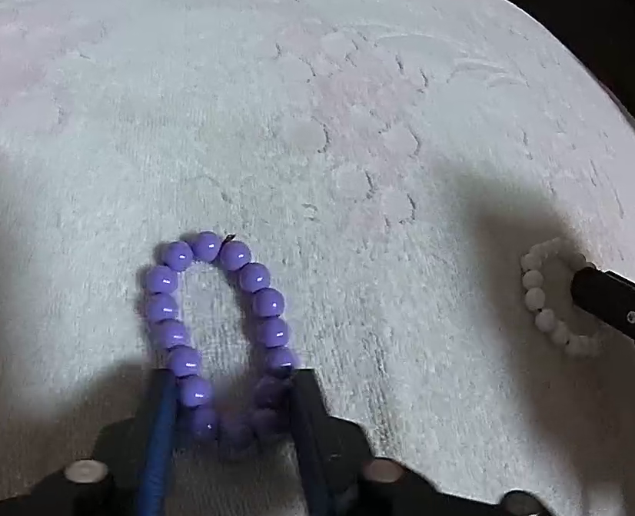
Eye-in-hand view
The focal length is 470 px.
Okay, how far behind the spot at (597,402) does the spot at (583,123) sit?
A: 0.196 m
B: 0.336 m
A
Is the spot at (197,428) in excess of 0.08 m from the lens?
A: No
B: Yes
B
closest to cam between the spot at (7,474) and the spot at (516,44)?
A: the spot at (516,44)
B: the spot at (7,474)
B
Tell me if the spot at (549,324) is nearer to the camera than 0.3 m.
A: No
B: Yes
B
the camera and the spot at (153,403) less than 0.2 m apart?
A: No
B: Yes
B
